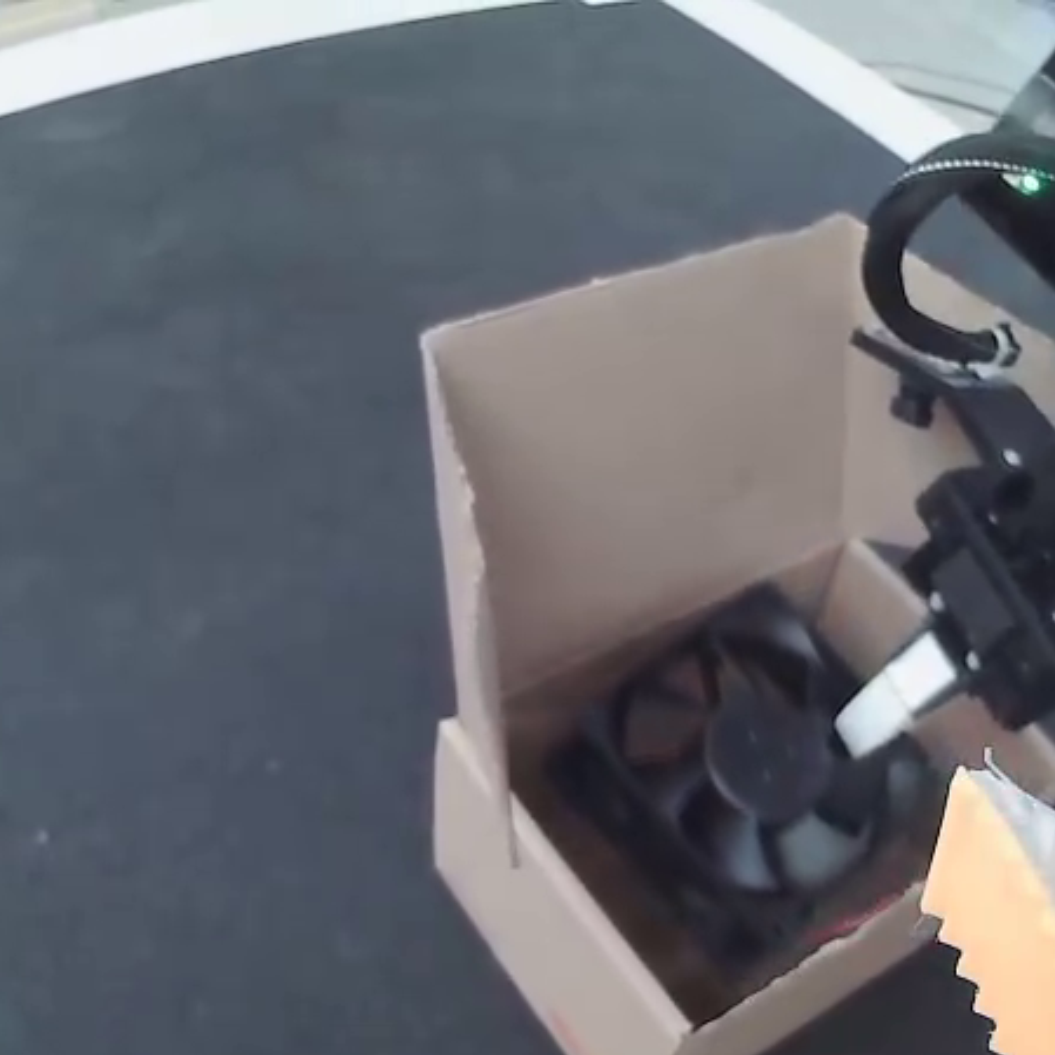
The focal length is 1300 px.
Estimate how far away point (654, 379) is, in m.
0.375
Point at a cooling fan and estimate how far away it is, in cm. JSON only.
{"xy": [713, 769], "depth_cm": 37.7}
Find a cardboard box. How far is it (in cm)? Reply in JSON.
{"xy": [661, 440], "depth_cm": 38.8}
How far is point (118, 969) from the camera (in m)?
0.423
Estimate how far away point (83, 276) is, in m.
0.702
